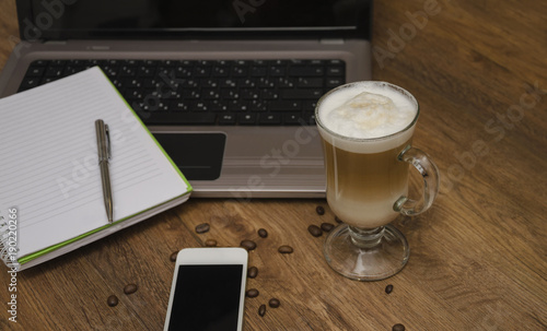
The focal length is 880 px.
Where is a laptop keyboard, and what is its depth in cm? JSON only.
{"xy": [211, 87], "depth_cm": 81.4}
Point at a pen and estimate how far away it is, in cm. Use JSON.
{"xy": [104, 165], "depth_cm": 72.9}
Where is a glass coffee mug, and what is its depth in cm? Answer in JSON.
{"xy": [370, 175], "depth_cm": 64.7}
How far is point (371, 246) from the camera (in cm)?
70.7
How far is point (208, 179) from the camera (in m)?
0.732
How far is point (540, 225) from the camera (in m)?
0.692
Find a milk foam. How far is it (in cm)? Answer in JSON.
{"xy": [367, 116], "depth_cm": 63.4}
